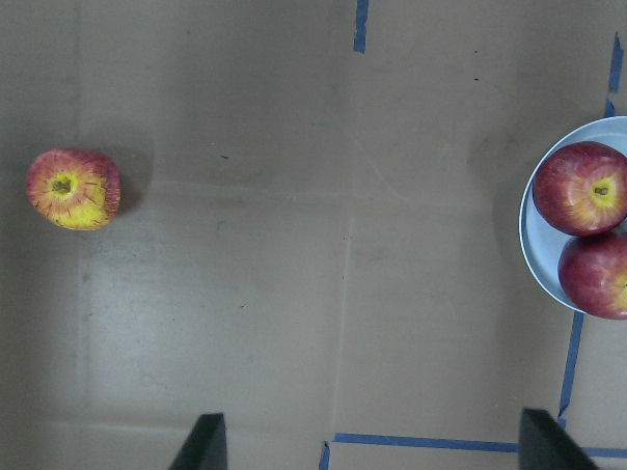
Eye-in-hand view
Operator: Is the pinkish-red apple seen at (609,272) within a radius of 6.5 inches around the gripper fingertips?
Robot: No.
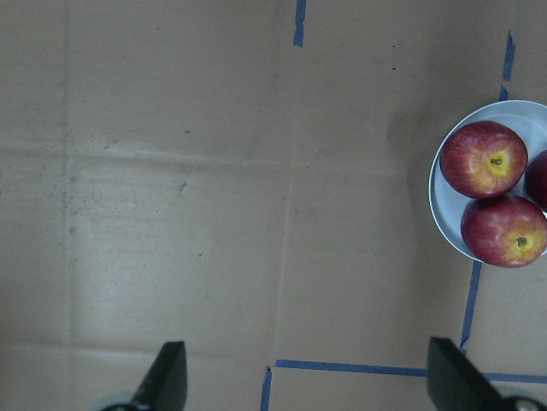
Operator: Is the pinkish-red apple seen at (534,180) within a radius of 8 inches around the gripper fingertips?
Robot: No.
